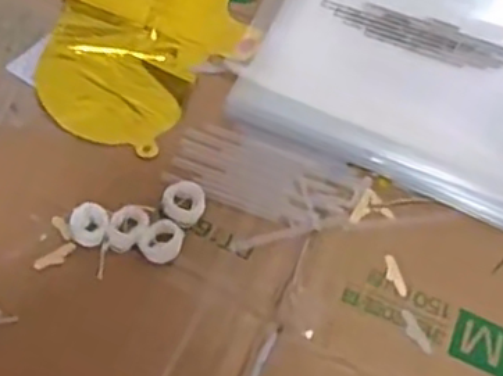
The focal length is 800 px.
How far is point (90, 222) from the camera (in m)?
0.483
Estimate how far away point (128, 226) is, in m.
0.484
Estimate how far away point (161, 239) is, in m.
0.477
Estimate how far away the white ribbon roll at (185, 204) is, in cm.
49.8
